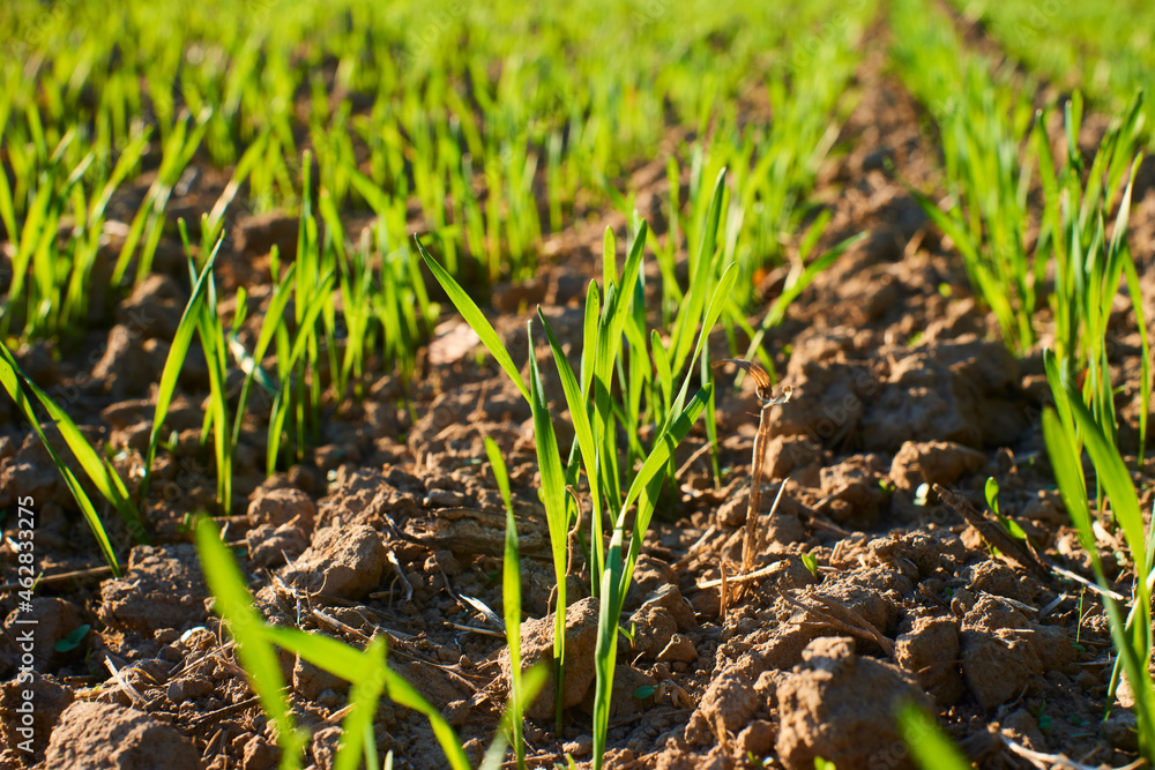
Which object has the greater depth, the dirt clod located at 572,652 or the green wheat seedling located at 215,375?
[A] the green wheat seedling [B] the dirt clod
[A]
the camera and the dry straw piece located at 760,455 more than 12 cm apart?
[A] Yes [B] No
[A]
The sunlit grass blade located at 553,510 closer than 20 cm to the lens?
[A] No [B] Yes
[A]
Which sits in front relative to the camera, the spot at pixel 918,411 or the spot at pixel 1016,662?
[A] the spot at pixel 1016,662 [B] the spot at pixel 918,411
[A]
How far away does the spot at pixel 879,308 sit from the point where this was shot?
[A] 89.1 cm [B] 49.3 cm [C] 27.3 cm [D] 161.0 cm
[B]
Looking at this photo, what's the depth of the spot at pixel 0,561?
[A] 34.5 cm [B] 20.9 cm [C] 12.6 cm
[A]
